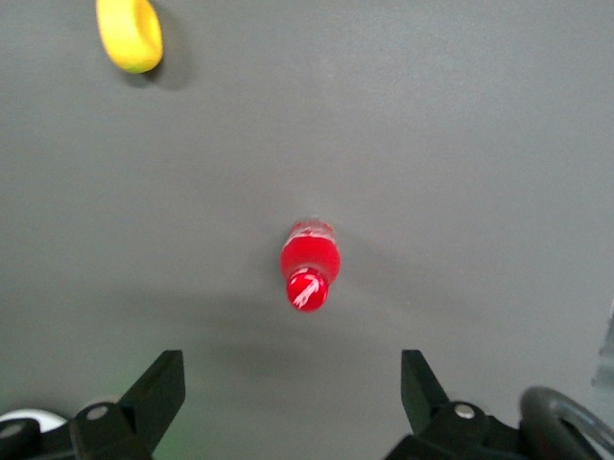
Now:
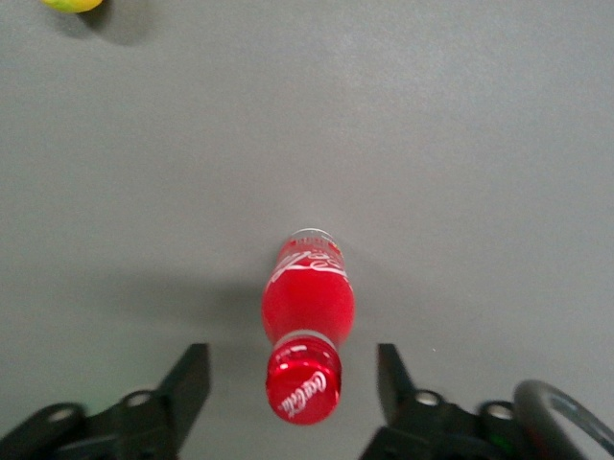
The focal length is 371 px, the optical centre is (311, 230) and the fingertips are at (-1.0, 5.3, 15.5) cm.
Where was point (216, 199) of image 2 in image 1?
[237, 196]
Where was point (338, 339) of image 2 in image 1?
[328, 272]
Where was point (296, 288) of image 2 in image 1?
[301, 247]
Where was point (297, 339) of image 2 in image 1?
[303, 267]
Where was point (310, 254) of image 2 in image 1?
[310, 228]
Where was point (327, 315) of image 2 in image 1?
[321, 261]
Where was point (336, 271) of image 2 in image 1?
[327, 238]
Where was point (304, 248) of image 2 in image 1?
[306, 226]
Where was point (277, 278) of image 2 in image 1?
[289, 243]
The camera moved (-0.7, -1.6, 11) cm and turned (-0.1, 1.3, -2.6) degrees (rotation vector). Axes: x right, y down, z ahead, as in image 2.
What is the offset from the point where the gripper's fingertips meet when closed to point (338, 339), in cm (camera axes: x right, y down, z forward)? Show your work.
Same point in image 1: (328, 272)
Lens distortion: small
Without the rotation = (328, 272) rotated by (0.1, -1.3, 2.6) degrees = (318, 272)
Disparity in y = 272 - 339 = -67 px
Pixels from centre = 272 - 230 = 42 px
Depth = (focal length * move down - pixels from centre * move ahead) / disparity = (371 * (-1.6) - 42 * 11) / (-67) = (-593.6 - 462) / (-67) = -1055.6 / (-67) = 15.8 cm
Right of the camera = (x - centre x) * depth / focal length = (338 - 311) * 15.8 / 371 = 1.1 cm
Down from the camera = (y - centre y) * depth / focal length = (339 - 230) * 15.8 / 371 = 4.6 cm
From the fingertips = (right, down, depth) - fingertips = (1.1, 4.6, 15.8) - (-1.0, 5.3, 15.5) = (2.1, -0.7, 0.3) cm
Between the fingers? maybe
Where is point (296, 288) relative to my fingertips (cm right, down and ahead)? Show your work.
Same point in image 1: (301, 247)
Lens distortion: small
Without the rotation = (301, 247) rotated by (0.1, -1.3, 2.6) degrees = (292, 246)
Disparity in y = 246 - 288 = -42 px
Pixels from centre = 246 - 230 = 16 px
Depth = (focal length * move down - pixels from centre * move ahead) / disparity = (371 * (-1.6) - 16 * 11) / (-42) = (-593.6 - 176) / (-42) = -769.6 / (-42) = 18.3 cm
Right of the camera = (x - centre x) * depth / focal length = (296 - 311) * 18.3 / 371 = -0.7 cm
Down from the camera = (y - centre y) * depth / focal length = (288 - 230) * 18.3 / 371 = 2.9 cm
From the fingertips = (right, down, depth) - fingertips = (-0.7, 2.9, 18.3) - (-1.0, 5.3, 15.5) = (0.3, -2.4, 2.8) cm
Between the fingers? no
